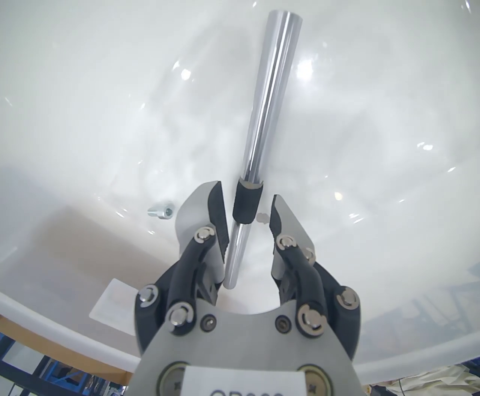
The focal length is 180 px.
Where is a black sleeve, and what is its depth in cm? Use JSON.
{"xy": [246, 209], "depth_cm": 13.7}
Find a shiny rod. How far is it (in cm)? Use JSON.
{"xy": [269, 97], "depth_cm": 10.5}
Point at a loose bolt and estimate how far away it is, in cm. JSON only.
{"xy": [162, 211], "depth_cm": 16.2}
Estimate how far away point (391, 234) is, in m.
0.148
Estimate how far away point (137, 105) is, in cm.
11.9
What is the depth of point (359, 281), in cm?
19.0
